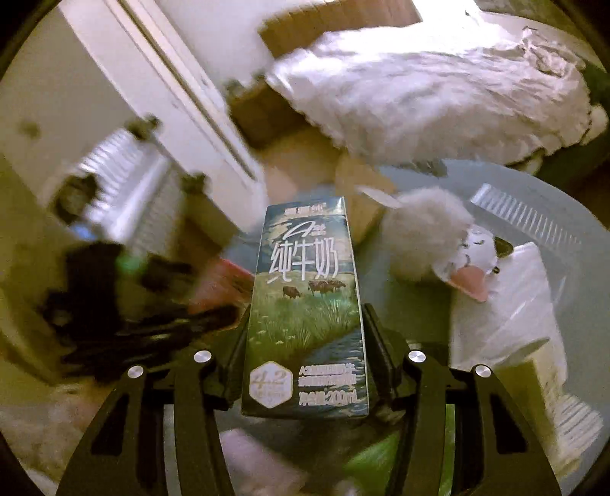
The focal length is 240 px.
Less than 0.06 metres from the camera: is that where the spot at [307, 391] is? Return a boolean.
False
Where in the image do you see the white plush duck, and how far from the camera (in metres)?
[439, 248], 0.130 metres
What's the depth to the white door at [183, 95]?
0.903 metres
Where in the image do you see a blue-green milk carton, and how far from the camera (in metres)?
[303, 305], 0.107 metres
